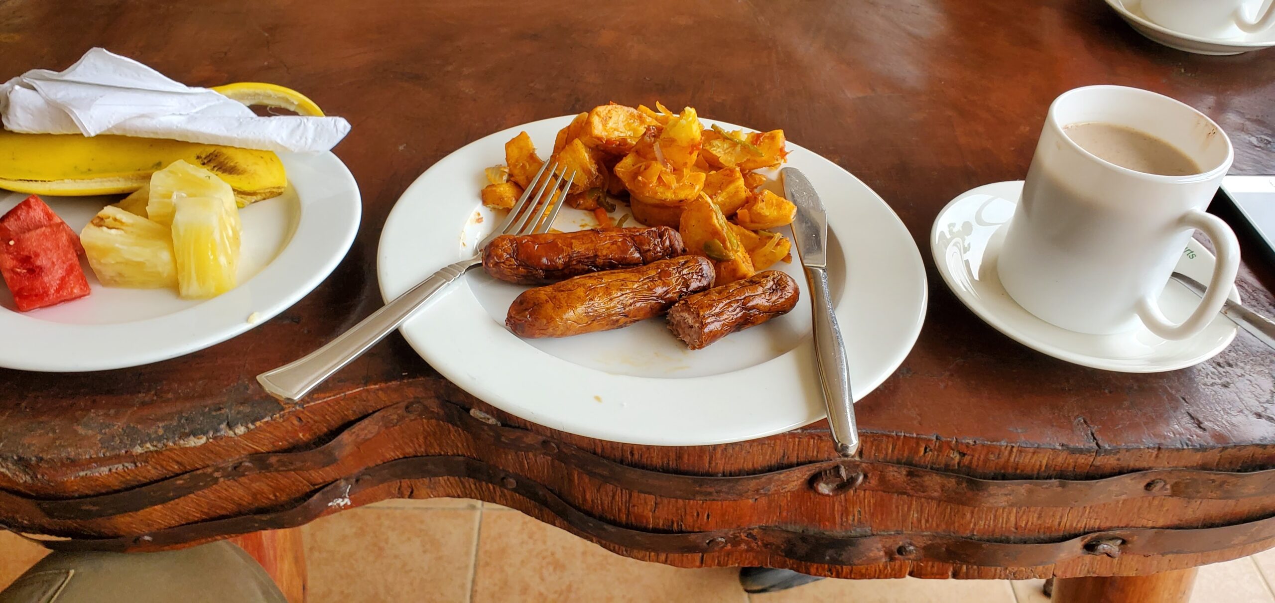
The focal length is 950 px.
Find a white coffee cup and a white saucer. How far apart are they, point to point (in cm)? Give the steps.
White coffee cup: pixel (1116, 218), depth: about 43.6 cm
White saucer: pixel (991, 302), depth: about 48.5 cm
Difference across the image: about 5.5 cm
Depth difference = 48.5 - 43.6 = 4.9 cm
Straight-line distance = sqrt(difference across the image^2 + depth difference^2) = sqrt(5.5^2 + 4.9^2) = 7.4 cm
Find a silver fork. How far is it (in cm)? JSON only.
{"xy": [417, 296], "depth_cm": 44.9}
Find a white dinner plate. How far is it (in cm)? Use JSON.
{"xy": [649, 353], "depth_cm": 46.6}
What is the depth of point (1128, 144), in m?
0.472
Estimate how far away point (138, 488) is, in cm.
45.5
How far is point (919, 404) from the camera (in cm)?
46.2
